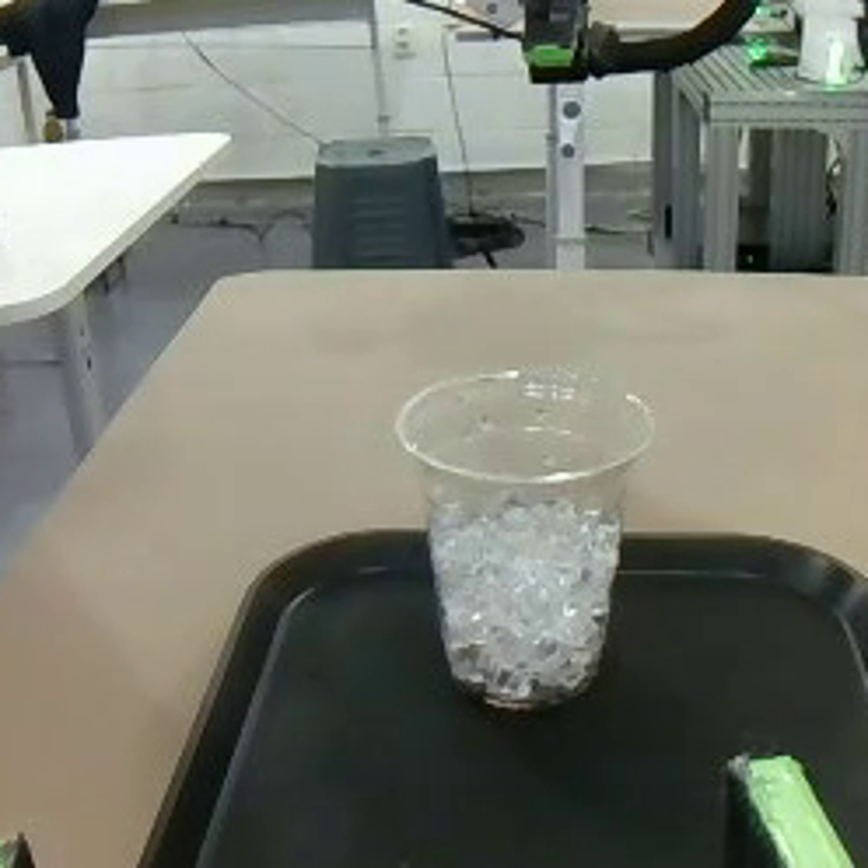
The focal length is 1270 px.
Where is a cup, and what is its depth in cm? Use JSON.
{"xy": [491, 491], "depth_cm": 41.5}
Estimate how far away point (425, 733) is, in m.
0.459
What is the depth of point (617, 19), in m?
2.229
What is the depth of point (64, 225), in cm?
109.0
